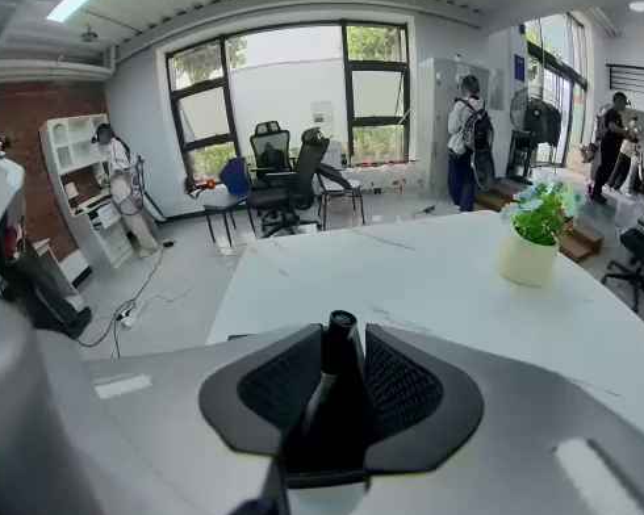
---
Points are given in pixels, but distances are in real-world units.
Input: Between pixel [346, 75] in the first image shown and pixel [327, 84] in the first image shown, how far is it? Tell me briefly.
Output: About 29 centimeters apart.
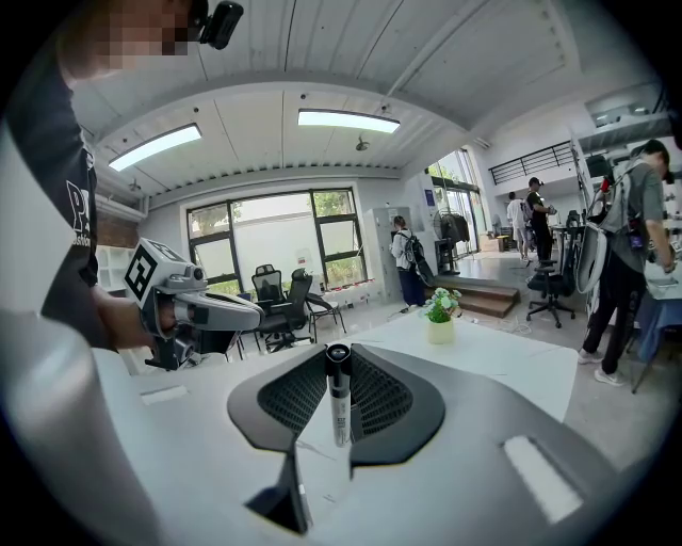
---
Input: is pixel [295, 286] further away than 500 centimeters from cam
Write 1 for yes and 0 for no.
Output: 0
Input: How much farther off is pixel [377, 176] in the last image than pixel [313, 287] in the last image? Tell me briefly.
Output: Looks like 49 centimeters.
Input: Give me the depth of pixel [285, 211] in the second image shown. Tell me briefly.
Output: 307 centimeters from the camera.
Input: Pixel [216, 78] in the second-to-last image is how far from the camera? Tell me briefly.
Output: 198 centimeters or so.
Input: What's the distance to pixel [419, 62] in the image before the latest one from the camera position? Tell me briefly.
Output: Around 169 centimeters.
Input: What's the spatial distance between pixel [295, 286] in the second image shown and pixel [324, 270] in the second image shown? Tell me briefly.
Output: Around 117 centimeters, point to point.
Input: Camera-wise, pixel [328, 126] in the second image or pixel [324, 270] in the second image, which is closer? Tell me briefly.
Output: Going with pixel [328, 126] in the second image.
